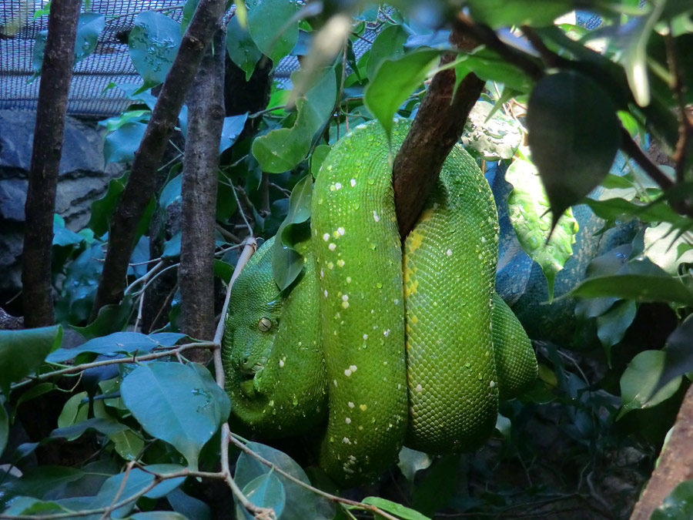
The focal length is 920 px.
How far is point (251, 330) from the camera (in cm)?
74.3
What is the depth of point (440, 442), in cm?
69.7
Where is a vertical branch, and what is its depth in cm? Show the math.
Pixel: (201, 193)
Edges: (196, 360), (222, 27)
Size in pixels = √((222 − 196)² + (360 − 27)²) = 334 px
Real size ≈ 29.4 cm
Depth = focal length × real size / size in pixels = 920 × 29.4 / 334 = 81.0 cm
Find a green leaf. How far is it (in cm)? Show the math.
Pixel: (571, 136)
Edges: (570, 72), (571, 204)
Size in pixels = √((571 − 570)² + (204 − 72)²) = 132 px
Real size ≈ 5.5 cm
Depth = focal length × real size / size in pixels = 920 × 5.5 / 132 = 38.3 cm
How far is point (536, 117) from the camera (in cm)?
38.5
